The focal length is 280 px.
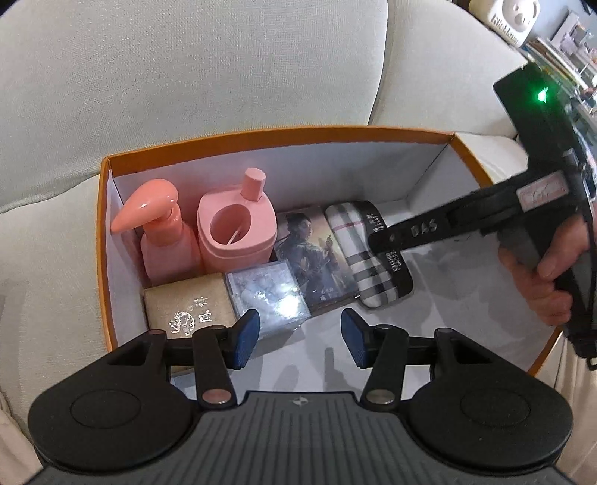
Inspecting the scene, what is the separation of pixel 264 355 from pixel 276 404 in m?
0.131

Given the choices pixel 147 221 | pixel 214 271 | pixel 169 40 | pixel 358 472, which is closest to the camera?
pixel 358 472

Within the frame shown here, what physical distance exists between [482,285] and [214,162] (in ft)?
0.807

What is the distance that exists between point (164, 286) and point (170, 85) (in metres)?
0.231

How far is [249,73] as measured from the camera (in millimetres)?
275

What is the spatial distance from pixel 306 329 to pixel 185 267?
9.9 cm

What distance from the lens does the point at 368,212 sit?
25.7cm

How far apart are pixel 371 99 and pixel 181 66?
0.276 metres

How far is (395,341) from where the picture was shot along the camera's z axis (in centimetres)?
8.8

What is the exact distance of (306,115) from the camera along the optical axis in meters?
0.347

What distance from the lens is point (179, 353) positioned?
0.285 feet

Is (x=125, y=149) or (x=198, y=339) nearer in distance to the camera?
(x=198, y=339)

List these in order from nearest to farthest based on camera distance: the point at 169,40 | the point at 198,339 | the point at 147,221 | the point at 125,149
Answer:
1. the point at 198,339
2. the point at 147,221
3. the point at 169,40
4. the point at 125,149

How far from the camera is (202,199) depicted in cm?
16.8

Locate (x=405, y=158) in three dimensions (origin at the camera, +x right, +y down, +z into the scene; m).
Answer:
(0.098, -0.085, 0.227)

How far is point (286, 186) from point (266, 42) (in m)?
0.203

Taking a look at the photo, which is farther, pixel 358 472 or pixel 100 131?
pixel 100 131

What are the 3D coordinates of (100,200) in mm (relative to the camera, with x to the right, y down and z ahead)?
(-96, -26, 109)

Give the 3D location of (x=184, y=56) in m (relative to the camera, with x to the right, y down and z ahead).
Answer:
(-0.123, -0.214, 0.228)

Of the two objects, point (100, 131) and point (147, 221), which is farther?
point (100, 131)

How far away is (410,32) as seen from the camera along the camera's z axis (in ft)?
0.991

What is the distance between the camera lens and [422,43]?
1.047ft

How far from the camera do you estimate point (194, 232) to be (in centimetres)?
18.0
